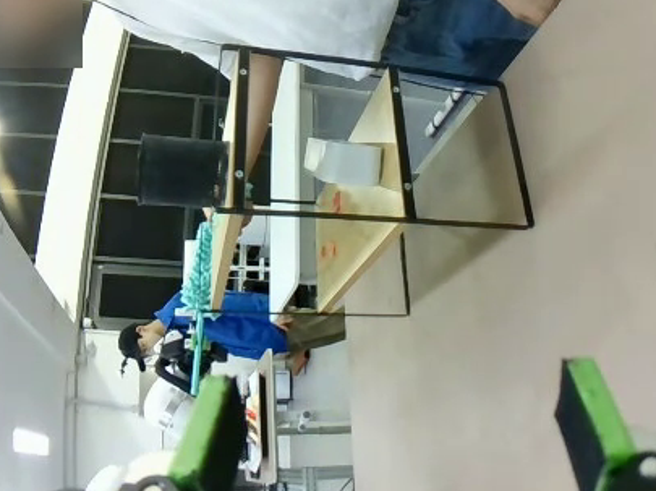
How far away does point (x=426, y=232) sit from the point where this was shot? [feet] Roughly is fine. Format: JSON
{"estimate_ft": 3}

What's the distance to point (x=17, y=341) from the camera position? [feet] Roughly is fine. Format: JSON
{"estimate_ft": 12}

Quick check: how far is point (x=17, y=341) from the shelf at (x=363, y=242)? [feet] Roughly is fine. Format: JSON
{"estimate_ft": 13}

